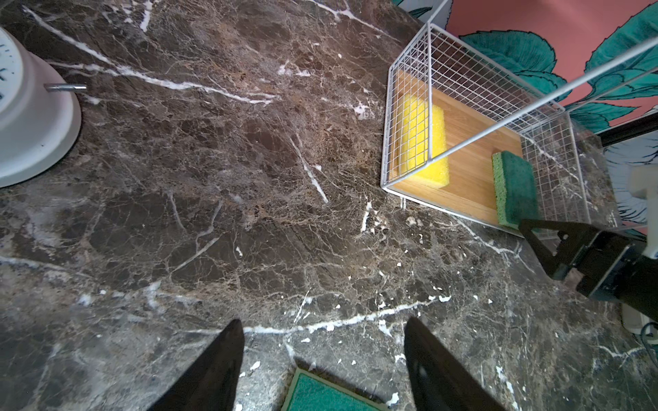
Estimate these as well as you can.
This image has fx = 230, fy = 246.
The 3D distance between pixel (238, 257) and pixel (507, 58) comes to 0.677 metres.
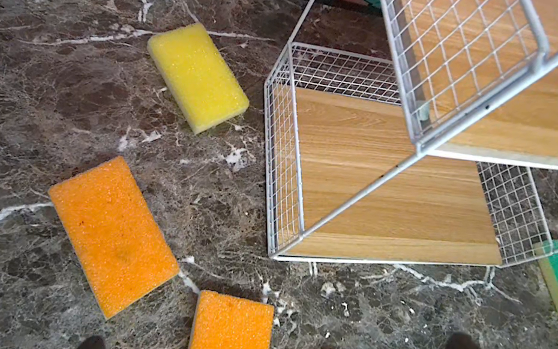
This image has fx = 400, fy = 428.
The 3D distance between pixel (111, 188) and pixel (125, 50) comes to 0.163 metres.
